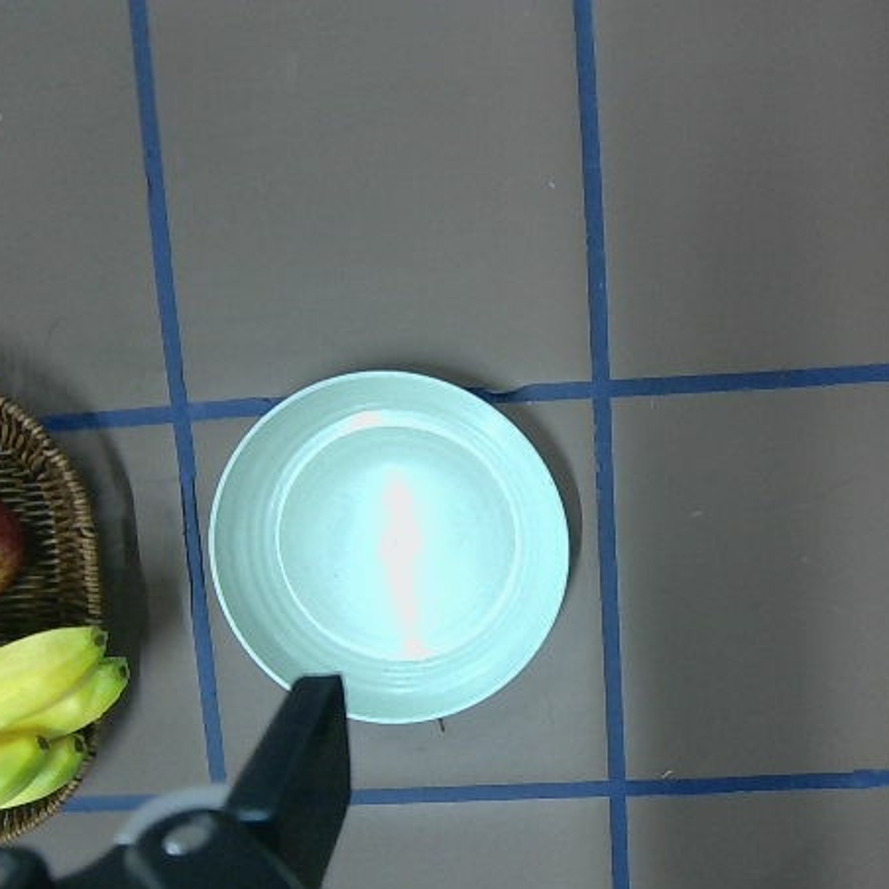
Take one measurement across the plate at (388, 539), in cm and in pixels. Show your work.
Physical size ~ 19.7 cm
Opposite edges: (227, 468), (551, 620)
Size in the image = sqrt((551 - 227)**2 + (620 - 468)**2) = 358 px
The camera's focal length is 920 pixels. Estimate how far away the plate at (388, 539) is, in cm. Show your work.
Distance = focal length * physical size / size in the image = 920 * 19.7 / 358 = 50.6 cm
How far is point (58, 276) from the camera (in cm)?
51.2
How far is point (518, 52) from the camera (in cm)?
48.7
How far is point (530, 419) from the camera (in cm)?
51.3
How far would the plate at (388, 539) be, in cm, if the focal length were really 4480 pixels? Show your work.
Distance = focal length * physical size / size in the image = 4480 * 19.7 / 358 = 246.5 cm
